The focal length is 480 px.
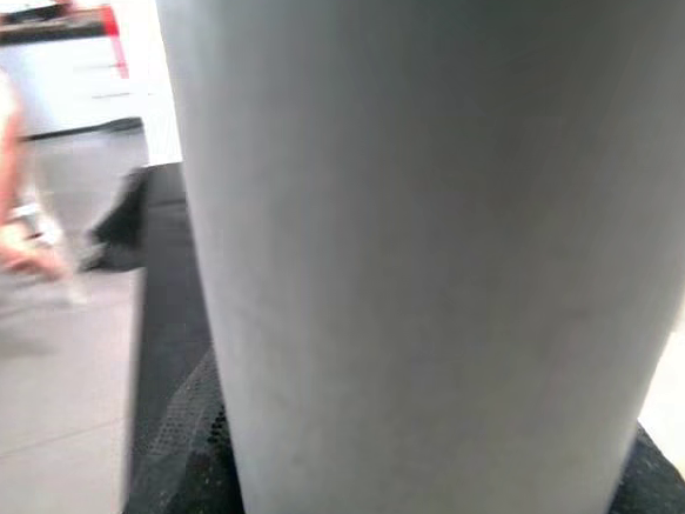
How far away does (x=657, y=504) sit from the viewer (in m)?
0.06

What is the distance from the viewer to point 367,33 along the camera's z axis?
40 mm

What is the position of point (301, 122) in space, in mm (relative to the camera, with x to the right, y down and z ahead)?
(-4, -13, 45)

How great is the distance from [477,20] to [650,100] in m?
0.02

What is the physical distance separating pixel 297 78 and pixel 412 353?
3.1 centimetres

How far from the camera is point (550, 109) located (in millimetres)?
42

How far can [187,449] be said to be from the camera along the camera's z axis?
0.201ft

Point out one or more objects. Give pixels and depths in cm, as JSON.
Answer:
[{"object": "leg", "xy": [430, 237], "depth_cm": 4.6}]

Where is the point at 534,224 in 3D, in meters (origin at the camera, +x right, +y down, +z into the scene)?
(0.018, -0.003, 0.046)

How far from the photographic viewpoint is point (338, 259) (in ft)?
0.16

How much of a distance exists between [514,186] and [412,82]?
0.01m

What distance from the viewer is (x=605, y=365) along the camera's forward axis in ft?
0.18

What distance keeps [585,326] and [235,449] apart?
0.152 feet

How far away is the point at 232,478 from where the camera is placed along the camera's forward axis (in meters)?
0.06

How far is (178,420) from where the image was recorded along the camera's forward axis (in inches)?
2.51
